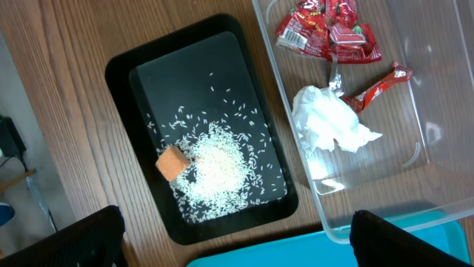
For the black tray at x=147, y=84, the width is 19.0 cm.
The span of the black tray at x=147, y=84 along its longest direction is 27.7 cm.
